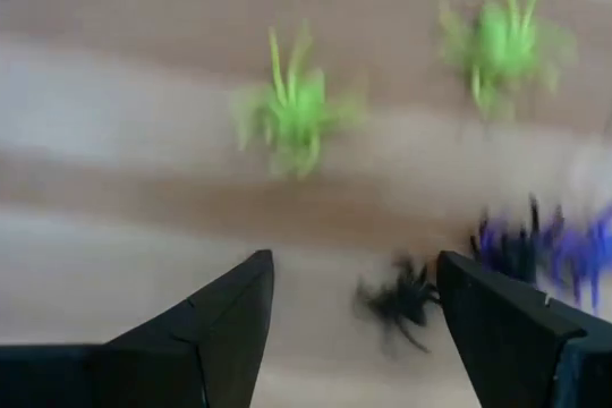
Prompt: To line the tool tip up with the black spider at pixel x=398, y=299, do you move up or down in the image?
Response: down

Prompt: For alignment with the black spider at pixel x=398, y=299, would you move the gripper left or right?
Response: right

